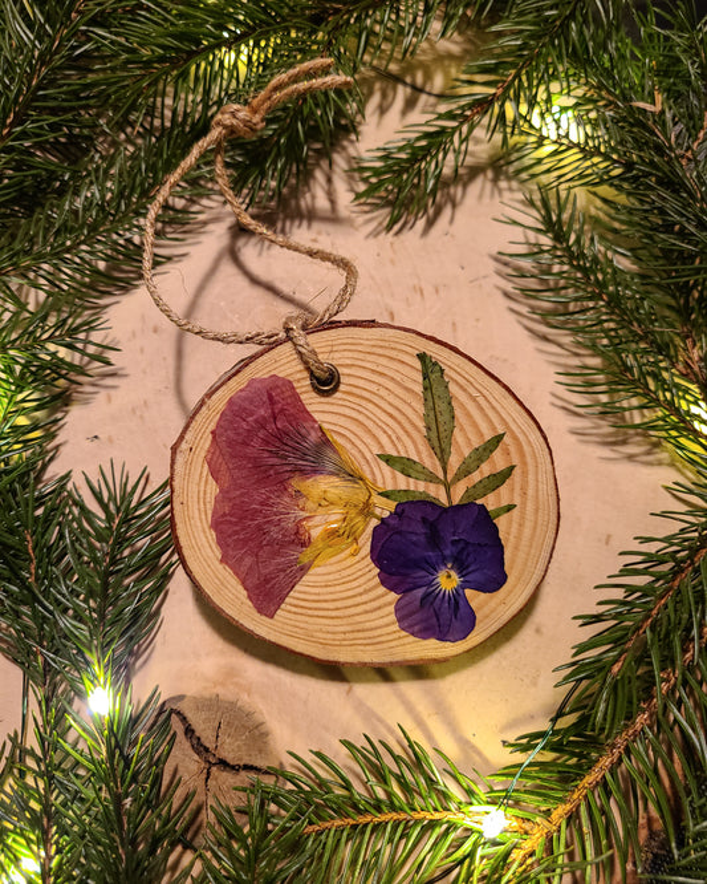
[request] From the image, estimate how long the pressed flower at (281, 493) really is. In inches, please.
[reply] 1.9
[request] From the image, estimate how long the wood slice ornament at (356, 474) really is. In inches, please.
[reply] 4.6
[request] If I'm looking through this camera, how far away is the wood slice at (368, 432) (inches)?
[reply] 8.4
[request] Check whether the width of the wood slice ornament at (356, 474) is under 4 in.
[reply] Yes.
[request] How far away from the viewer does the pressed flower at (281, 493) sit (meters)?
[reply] 0.213
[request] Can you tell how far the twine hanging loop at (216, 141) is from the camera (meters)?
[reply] 0.207
